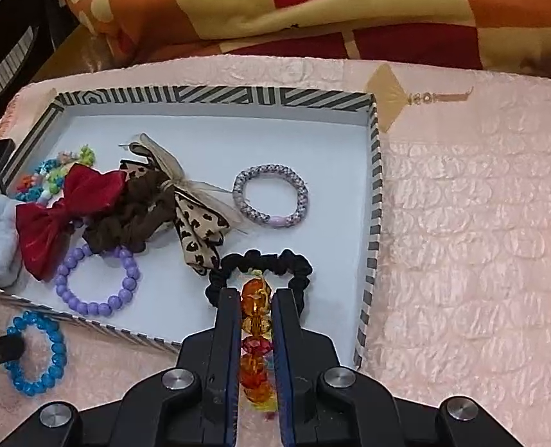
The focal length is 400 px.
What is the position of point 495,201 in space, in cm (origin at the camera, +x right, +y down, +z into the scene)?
(18.2, -1.6, 29.2)

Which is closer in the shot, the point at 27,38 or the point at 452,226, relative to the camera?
the point at 452,226

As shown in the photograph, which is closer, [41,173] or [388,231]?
[388,231]

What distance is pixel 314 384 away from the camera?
0.077 meters

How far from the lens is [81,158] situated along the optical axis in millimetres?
350

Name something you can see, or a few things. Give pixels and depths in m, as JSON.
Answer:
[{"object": "orange beads", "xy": [257, 342], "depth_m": 0.119}]

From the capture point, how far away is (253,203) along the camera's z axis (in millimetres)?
306

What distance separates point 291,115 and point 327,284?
0.542ft

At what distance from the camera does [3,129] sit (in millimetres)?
397

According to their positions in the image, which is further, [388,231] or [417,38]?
[417,38]

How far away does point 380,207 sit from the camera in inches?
9.92

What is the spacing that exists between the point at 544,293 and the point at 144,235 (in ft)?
0.990

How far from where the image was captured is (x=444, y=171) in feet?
1.024

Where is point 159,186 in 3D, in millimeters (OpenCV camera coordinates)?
(-88, -28, 293)

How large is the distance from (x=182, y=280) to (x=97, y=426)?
21.3 centimetres

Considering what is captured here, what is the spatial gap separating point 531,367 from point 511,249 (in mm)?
92

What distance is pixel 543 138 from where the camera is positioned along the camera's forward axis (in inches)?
12.44

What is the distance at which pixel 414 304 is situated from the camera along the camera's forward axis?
0.253 m
